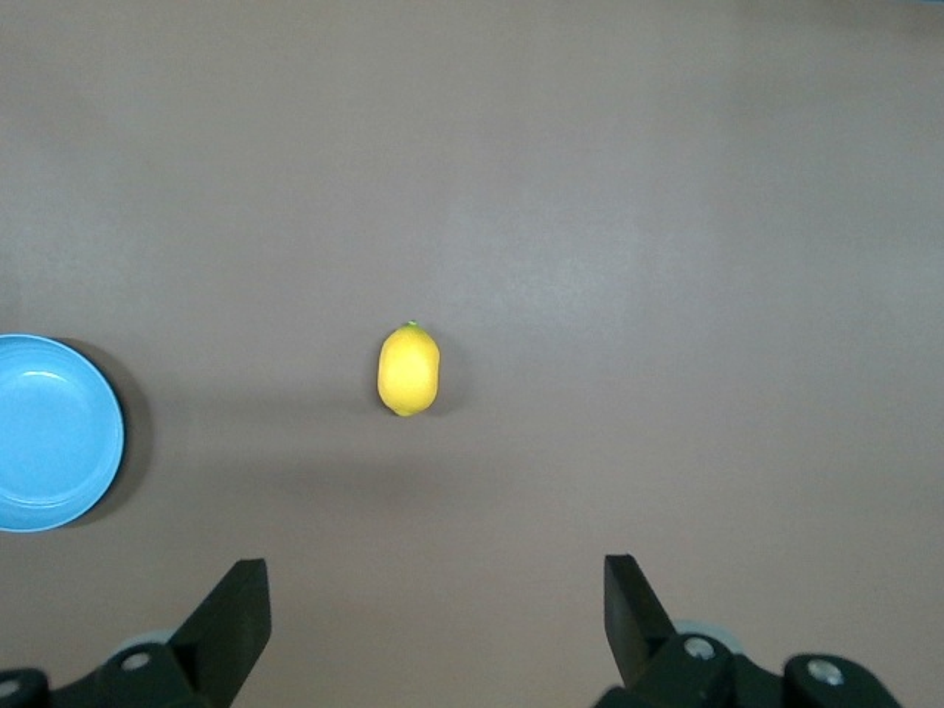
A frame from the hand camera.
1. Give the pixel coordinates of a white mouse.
There isn't a white mouse in this view.
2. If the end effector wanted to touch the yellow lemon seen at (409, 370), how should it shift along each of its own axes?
47 millimeters to the left, then 4 millimeters up, then 370 millimeters forward
